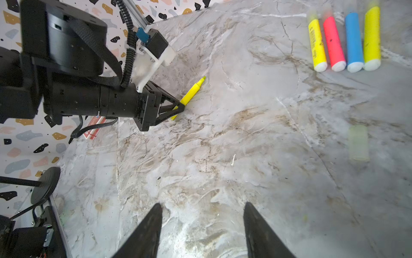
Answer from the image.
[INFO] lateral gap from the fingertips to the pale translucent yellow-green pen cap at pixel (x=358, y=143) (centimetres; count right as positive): 18
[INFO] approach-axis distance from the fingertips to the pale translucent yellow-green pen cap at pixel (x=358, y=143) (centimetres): 8
